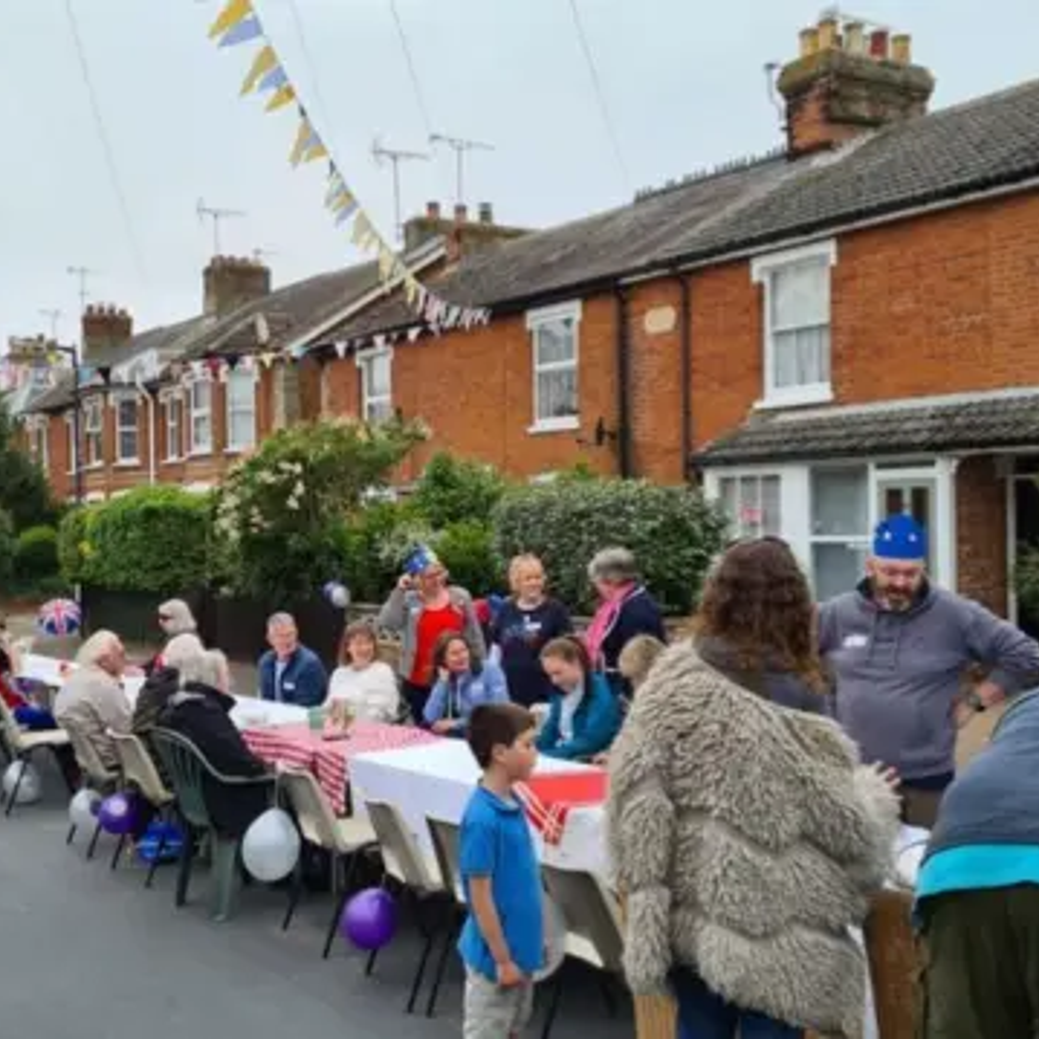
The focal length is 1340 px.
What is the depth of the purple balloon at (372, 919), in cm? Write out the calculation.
Opposite edges: (369, 886), (369, 952)
Real size ~ 28.1 cm
Size in the image = 952 - 886 = 66 px
Depth = focal length * real size / size in the image = 1340 * 28.1 / 66 = 570.5 cm
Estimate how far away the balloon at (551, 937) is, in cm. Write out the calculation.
Opposite edges: (549, 894), (538, 981)
Real size ~ 32.8 cm
Size in the image = sqrt((549 - 538)**2 + (981 - 894)**2) = 88 px
Depth = focal length * real size / size in the image = 1340 * 32.8 / 88 = 499.5 cm
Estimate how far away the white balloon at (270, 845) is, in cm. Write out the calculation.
Opposite edges: (272, 807), (272, 883)
Real size ~ 37.5 cm
Size in the image = 883 - 807 = 76 px
Depth = focal length * real size / size in the image = 1340 * 37.5 / 76 = 661.2 cm
